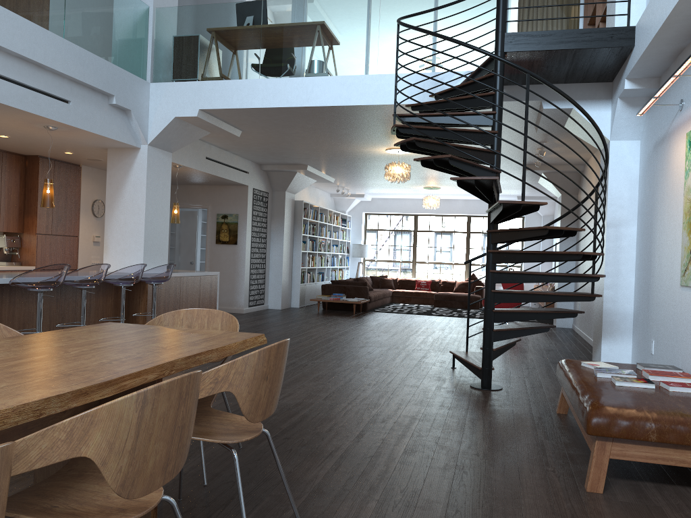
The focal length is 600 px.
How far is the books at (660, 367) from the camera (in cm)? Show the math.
Endpoints: (636, 367), (681, 368)
Real size ≈ 32.0 cm
Size in the image = √((681 − 636)² + (368 − 367)²) = 45 px
Depth = focal length × real size ÷ size in the image = 600 × 32.0 ÷ 45 = 426.7 cm
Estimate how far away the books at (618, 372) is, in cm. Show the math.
Endpoints: (594, 372), (635, 372)
Real size ≈ 28.1 cm
Size in the image = 635 − 594 = 41 px
Depth = focal length × real size ÷ size in the image = 600 × 28.1 ÷ 41 = 411.2 cm
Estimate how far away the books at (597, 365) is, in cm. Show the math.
Endpoints: (581, 365), (615, 365)
Real size ≈ 24.8 cm
Size in the image = 615 − 581 = 34 px
Depth = focal length × real size ÷ size in the image = 600 × 24.8 ÷ 34 = 437.6 cm
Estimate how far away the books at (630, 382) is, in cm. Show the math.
Endpoints: (611, 380), (654, 383)
Real size ≈ 27.4 cm
Size in the image = √((654 − 611)² + (383 − 380)²) = 43 px
Depth = focal length × real size ÷ size in the image = 600 × 27.4 ÷ 43 = 382.3 cm
